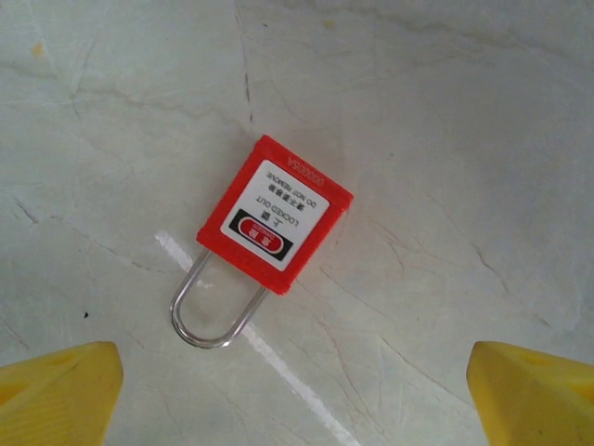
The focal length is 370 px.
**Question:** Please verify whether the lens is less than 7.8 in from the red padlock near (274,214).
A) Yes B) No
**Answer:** A)

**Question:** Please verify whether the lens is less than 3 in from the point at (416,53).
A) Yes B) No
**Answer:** B)

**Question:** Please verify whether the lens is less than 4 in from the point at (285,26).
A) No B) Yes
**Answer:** A)

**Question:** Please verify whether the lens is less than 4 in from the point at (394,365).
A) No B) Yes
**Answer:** A)

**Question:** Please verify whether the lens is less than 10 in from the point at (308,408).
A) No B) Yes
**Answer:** B)

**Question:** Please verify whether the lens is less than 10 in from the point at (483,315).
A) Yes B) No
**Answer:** A)

